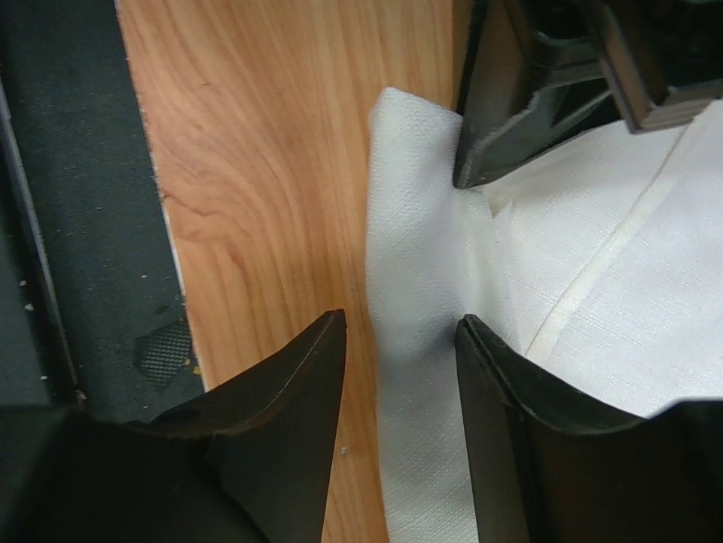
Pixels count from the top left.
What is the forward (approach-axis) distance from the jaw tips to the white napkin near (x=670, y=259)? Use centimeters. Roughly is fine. roughly 5 cm
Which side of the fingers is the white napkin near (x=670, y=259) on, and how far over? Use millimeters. 110 mm to the right
